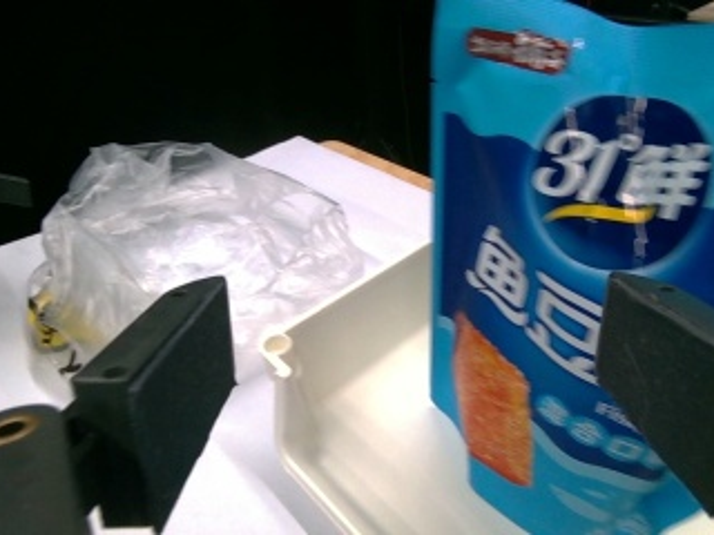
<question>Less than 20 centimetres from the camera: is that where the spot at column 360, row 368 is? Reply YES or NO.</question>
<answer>NO.</answer>
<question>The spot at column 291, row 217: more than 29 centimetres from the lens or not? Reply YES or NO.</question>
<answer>YES.</answer>
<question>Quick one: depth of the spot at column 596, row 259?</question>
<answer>17.6 centimetres.</answer>
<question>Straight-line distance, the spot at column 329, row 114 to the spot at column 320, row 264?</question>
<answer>125.1 centimetres.</answer>
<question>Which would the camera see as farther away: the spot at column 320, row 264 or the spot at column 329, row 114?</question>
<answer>The spot at column 329, row 114.</answer>
